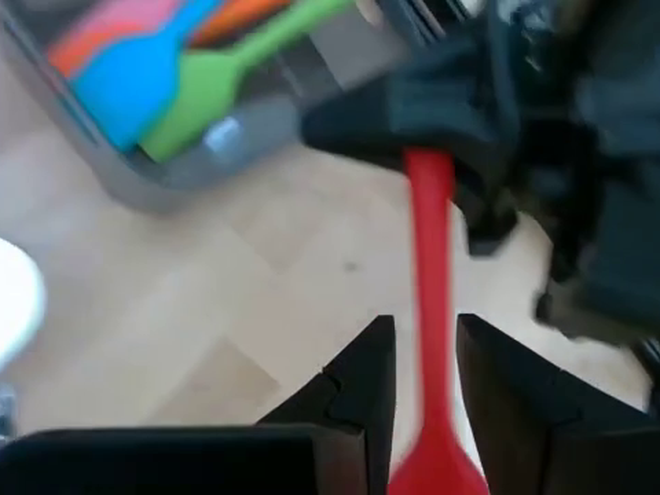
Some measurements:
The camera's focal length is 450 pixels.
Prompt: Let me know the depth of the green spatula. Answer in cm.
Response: 24.3 cm

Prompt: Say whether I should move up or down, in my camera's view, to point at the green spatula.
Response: up

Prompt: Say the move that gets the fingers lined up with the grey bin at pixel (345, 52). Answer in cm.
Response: left by 3.6 cm / up by 8.1 cm

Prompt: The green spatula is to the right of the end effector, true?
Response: no

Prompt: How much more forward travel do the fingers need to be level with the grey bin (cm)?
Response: 24.4 cm

